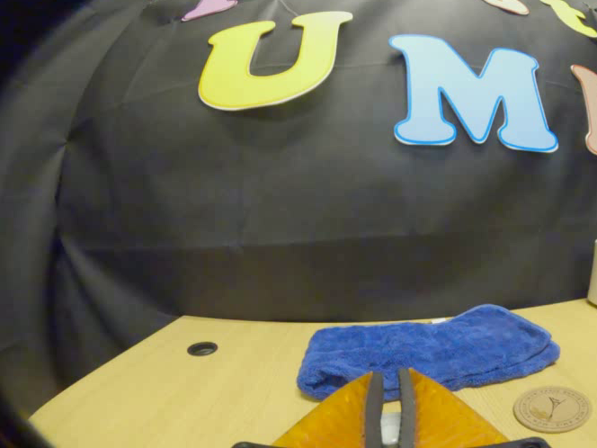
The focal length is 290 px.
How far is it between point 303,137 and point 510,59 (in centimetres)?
54.6

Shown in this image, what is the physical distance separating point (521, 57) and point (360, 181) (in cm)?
56.4

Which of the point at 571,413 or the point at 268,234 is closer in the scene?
the point at 571,413

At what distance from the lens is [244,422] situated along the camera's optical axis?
0.849 feet

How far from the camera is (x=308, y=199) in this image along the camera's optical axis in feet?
1.78

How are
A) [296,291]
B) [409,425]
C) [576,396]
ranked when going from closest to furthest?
[409,425] < [576,396] < [296,291]

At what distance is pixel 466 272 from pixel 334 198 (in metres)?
0.31

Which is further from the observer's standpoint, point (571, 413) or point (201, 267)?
point (201, 267)

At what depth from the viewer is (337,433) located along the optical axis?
0.238 feet

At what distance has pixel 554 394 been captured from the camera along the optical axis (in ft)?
0.58

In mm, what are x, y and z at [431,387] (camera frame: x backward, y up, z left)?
(-96, -81, -53)

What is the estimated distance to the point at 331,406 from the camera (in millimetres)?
93

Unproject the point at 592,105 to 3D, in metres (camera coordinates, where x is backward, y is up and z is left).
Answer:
(-0.393, 0.404, -0.716)

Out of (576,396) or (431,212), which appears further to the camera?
(431,212)

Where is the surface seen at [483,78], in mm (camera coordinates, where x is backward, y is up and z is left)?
(-468, 388, -371)

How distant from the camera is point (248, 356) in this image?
0.43m

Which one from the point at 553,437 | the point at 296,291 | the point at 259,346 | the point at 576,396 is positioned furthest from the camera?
the point at 296,291

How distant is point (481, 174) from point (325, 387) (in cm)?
51.3

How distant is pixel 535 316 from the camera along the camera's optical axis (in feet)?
1.32

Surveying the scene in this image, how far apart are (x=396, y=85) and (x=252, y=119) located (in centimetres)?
30.4

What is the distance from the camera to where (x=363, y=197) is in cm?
52.6

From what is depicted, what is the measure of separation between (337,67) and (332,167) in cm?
25.8

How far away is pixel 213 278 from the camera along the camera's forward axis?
0.59 m
